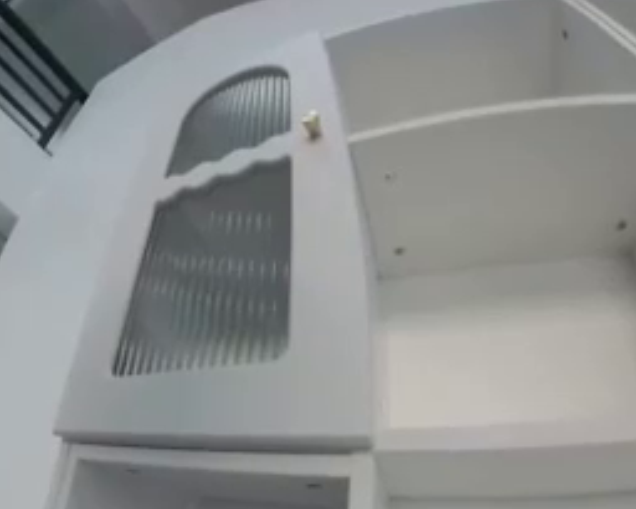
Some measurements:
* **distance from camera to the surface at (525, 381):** 458 mm.
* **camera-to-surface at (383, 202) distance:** 487 mm.
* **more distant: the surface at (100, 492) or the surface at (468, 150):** The surface at (468, 150).
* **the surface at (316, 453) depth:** 228 mm.
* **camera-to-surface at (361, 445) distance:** 220 mm.
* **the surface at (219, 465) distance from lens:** 234 mm.
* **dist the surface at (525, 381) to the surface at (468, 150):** 275 mm.
